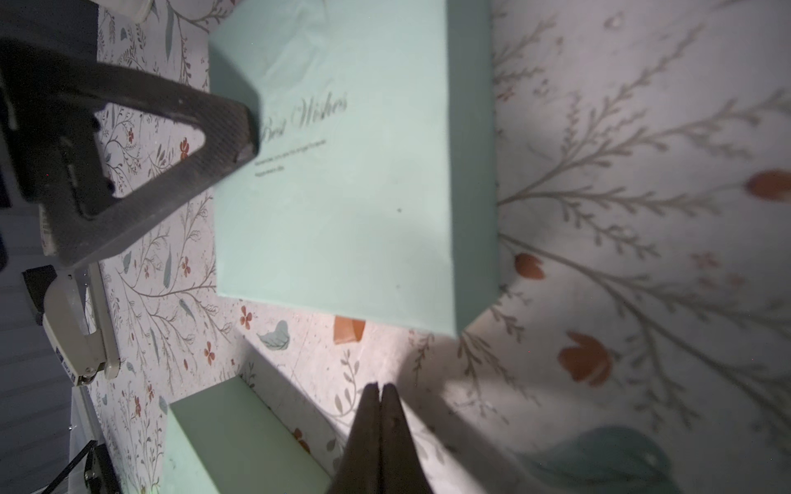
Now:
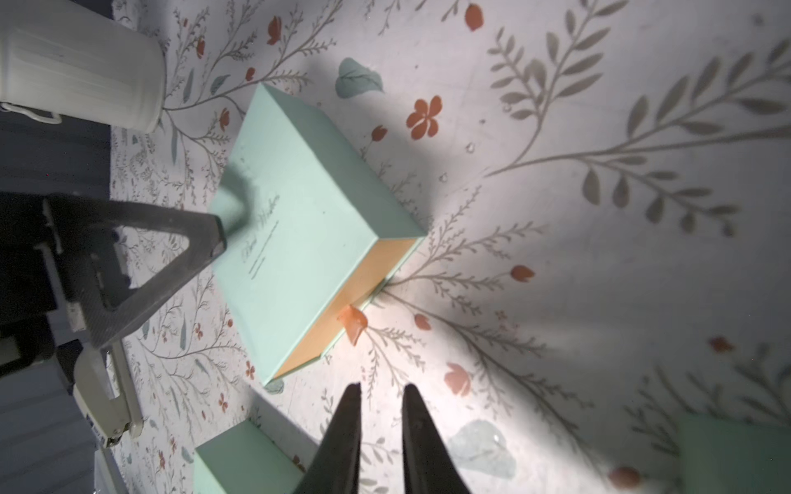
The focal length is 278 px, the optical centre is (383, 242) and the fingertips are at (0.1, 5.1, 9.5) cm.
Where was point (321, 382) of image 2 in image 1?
[343, 341]
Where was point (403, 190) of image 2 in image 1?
[523, 54]
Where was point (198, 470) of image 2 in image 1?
[172, 430]
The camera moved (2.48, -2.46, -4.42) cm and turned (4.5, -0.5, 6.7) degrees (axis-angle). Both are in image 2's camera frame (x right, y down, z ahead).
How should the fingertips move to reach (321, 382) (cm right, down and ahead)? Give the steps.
Match in image 1: (343, 341)
Lens distortion: small
With the camera's turn undone = (343, 341) rotated by (-4.5, 0.5, -6.7) degrees = (358, 370)
Shift in x = 358 - 321 = 37 px
Pixels from centre = 358 - 383 = -25 px
Depth = (focal length · move right - pixels from centre · move ahead) / shift = (278 · 2.48 - (-25) · (-4.42)) / 37 = (689.44 - 110.5) / 37 = 578.94 / 37 = 15.6 cm
Right of the camera ≈ -3.5 cm
Down from the camera ≈ 7.4 cm
Offset = (right, down, depth) - fingertips = (-3.5, 7.4, 15.6) - (0.1, 5.1, 9.5) = (-3.6, 2.3, 6.1) cm
Would closing now pinch that exact spot? no
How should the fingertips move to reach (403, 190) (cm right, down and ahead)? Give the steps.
Match in image 1: (523, 54)
Lens distortion: small
With the camera's turn undone = (523, 54) rotated by (-4.5, 0.5, -6.7) degrees = (498, 69)
Shift in y = 69 - 190 = -121 px
Pixels from centre = 69 - 242 = -173 px
Depth = (focal length · move down - pixels from centre · move ahead) / shift = (278 · (-2.46) - (-173) · (-4.42)) / (-121) = (-683.88 - 764.66) / (-121) = -1448.54 / (-121) = 12.0 cm
Right of the camera ≈ 0.8 cm
Down from the camera ≈ -2.1 cm
Offset = (right, down, depth) - fingertips = (0.8, -2.1, 12.0) - (0.1, 5.1, 9.5) = (0.7, -7.2, 2.5) cm
Would closing now pinch that exact spot? no
